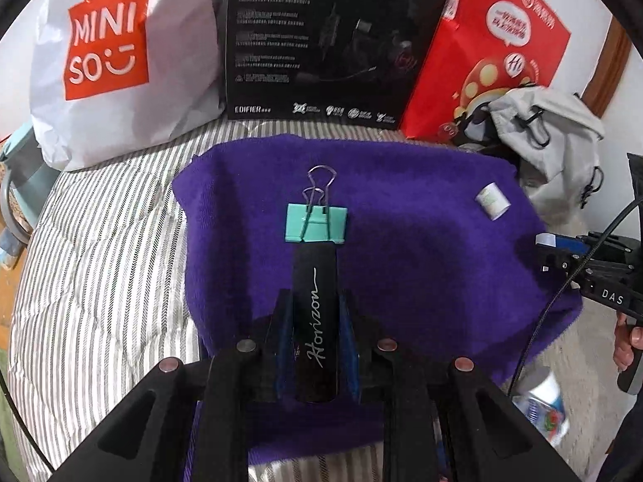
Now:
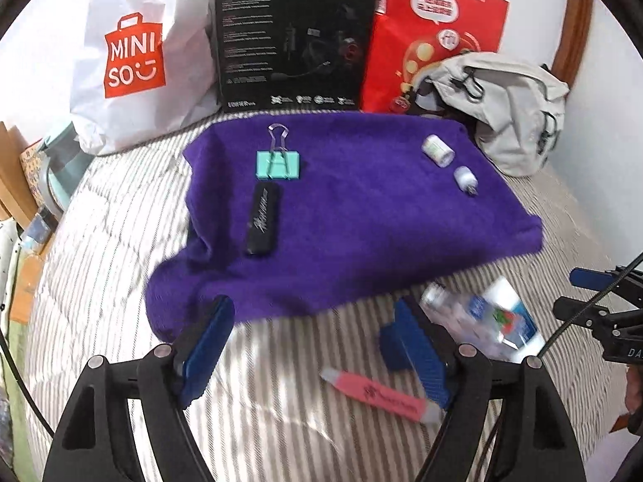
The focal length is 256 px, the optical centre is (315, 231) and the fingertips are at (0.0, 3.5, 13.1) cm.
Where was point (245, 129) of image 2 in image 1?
[264, 159]
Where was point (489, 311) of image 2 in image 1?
[541, 419]
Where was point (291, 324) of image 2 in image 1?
[321, 461]
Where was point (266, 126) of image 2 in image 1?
[293, 155]
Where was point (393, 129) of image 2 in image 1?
[444, 167]
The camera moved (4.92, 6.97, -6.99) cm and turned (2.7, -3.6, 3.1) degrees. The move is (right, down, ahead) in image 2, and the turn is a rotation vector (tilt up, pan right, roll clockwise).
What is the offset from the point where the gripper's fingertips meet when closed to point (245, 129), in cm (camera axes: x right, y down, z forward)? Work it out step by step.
In image 1: (264, 159)
Lens distortion: too large to triangulate
Estimated depth ~ 26.6 cm
Right of the camera ~ -7.9 cm
Down from the camera ~ -11.6 cm
From the fingertips = (right, down, depth) - fingertips = (-7.9, -11.6, 26.6) - (0.0, 3.5, 13.1) = (-7.9, -15.1, 13.5) cm
Between the fingers? no
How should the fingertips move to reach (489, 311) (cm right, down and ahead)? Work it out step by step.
In image 1: (541, 419)
Lens distortion: too large to triangulate
Estimated depth ~ 13.7 cm
Right of the camera ~ 11.8 cm
Down from the camera ~ 5.4 cm
From the fingertips = (right, down, depth) - fingertips = (11.8, 5.4, 13.7) - (0.0, 3.5, 13.1) = (11.8, 1.9, 0.6) cm
Between the fingers? no
